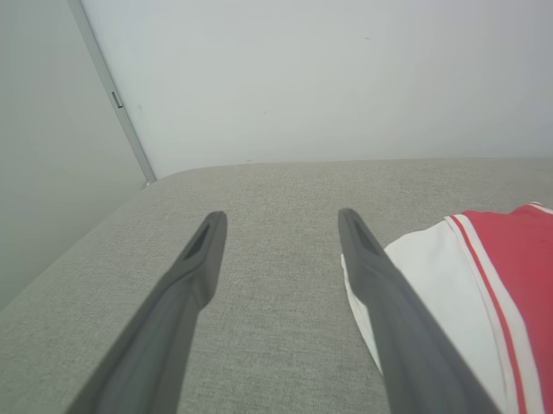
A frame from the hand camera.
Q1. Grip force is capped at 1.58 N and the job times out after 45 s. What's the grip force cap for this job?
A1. The grip force cap is 1.58 N.

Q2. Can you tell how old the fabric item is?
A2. No, its age can't be told from the photo.

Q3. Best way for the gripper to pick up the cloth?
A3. Pinch an edge gently, lift slowly

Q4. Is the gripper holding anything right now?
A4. Nothing, the jaws are open and empty

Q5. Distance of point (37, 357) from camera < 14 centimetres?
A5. no

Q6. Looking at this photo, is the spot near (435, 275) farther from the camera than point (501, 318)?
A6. yes

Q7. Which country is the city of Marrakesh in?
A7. Marrakesh is in Morocco.

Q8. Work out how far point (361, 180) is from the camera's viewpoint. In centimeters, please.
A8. 35.9

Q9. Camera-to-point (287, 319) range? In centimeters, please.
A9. 21.1

